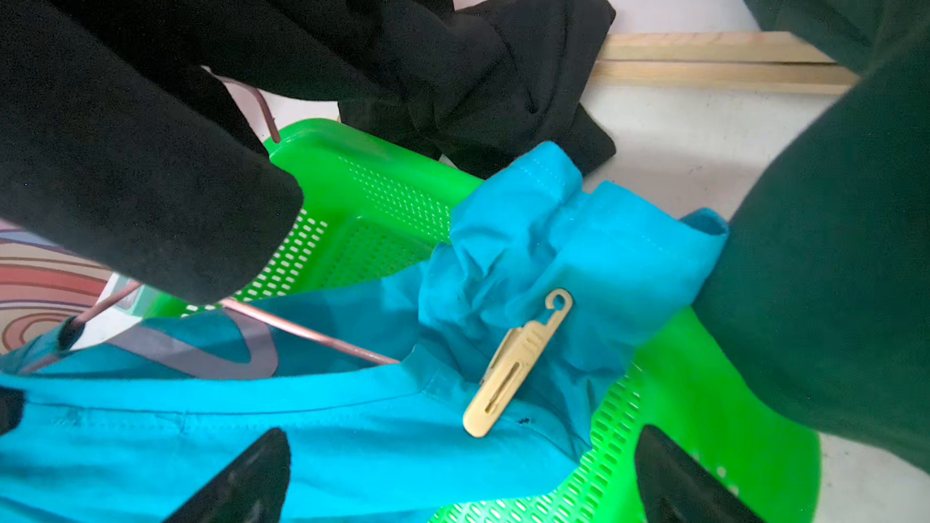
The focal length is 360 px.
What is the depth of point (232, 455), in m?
0.168
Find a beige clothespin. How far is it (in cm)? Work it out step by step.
Position in the image: (483, 406)
Endpoints: (497, 349), (530, 370)
Size in pixels = √((530 - 497)² + (370 - 349)²) = 39 px
Actual size ≈ 1.8 cm
Depth = focal length · actual size / size in pixels = 360 · 1.8 / 39 = 16.6 cm
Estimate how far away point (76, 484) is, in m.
0.157
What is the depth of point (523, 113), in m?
0.264
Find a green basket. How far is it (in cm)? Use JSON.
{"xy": [391, 181], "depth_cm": 26.7}
